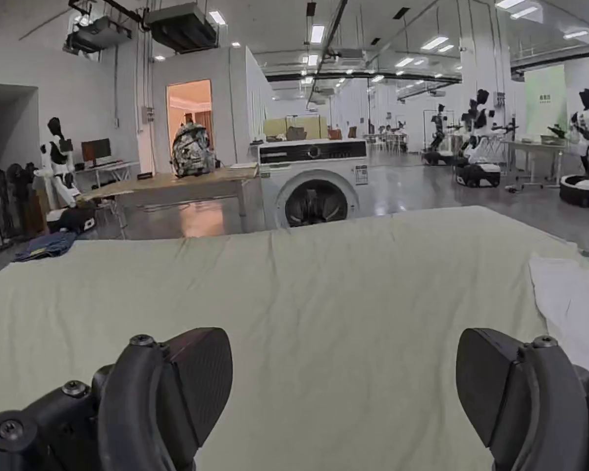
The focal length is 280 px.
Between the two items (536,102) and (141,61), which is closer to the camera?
(536,102)

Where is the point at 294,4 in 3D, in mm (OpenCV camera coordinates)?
(-276, -6296, 5927)

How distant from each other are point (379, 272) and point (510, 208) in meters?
3.057

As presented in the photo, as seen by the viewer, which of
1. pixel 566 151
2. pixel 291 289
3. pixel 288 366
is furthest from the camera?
pixel 566 151

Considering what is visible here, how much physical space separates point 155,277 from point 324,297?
458 mm

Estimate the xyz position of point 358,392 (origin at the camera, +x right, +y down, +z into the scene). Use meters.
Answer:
(0.078, 0.216, 0.337)

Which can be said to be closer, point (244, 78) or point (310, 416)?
point (310, 416)

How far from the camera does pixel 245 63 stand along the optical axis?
5484 millimetres

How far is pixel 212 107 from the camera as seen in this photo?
580.2 centimetres

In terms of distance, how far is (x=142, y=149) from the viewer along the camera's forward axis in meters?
5.473

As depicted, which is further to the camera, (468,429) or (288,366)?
(288,366)

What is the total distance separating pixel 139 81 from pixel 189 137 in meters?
5.447

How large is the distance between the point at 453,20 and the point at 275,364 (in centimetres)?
814.6

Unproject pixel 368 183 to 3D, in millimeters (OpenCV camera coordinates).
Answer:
(407, -287, 1479)

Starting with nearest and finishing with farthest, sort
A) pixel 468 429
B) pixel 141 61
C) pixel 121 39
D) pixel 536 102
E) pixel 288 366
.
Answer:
pixel 468 429
pixel 288 366
pixel 536 102
pixel 121 39
pixel 141 61

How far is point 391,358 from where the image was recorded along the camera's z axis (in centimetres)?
38.0

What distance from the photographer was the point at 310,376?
0.378 metres

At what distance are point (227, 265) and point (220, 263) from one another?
2.5 centimetres

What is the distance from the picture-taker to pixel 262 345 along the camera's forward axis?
44.9 centimetres

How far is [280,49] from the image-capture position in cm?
701.7

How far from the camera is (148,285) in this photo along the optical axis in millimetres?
667

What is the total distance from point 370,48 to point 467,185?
5.771m

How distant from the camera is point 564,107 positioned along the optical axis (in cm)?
259.2
